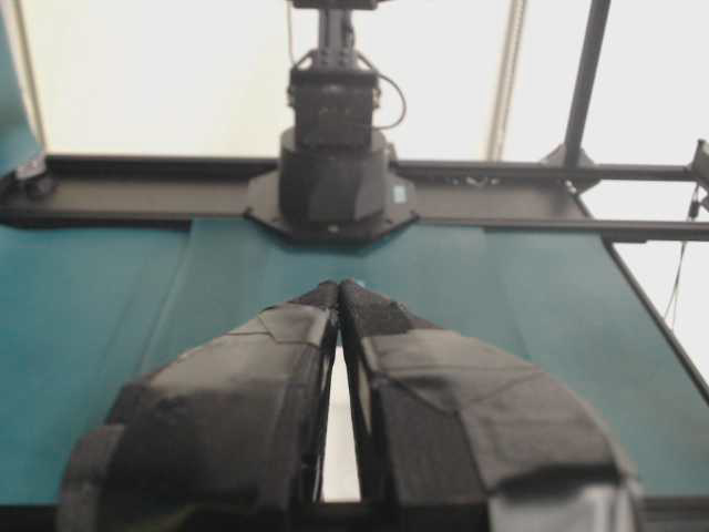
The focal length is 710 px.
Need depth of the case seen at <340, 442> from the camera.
It's about 51.4 cm away.
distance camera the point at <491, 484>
8.9 cm.
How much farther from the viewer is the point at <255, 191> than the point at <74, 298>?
It's 20.5 cm farther away.
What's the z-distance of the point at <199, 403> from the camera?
The point at <199, 403> sits about 9.0 cm away.
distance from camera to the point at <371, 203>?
Around 84.8 cm.
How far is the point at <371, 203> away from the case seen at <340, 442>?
They're about 39.2 cm apart.
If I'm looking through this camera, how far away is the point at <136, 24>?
About 135.9 cm from the camera.
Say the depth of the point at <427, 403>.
9.2 cm from the camera.
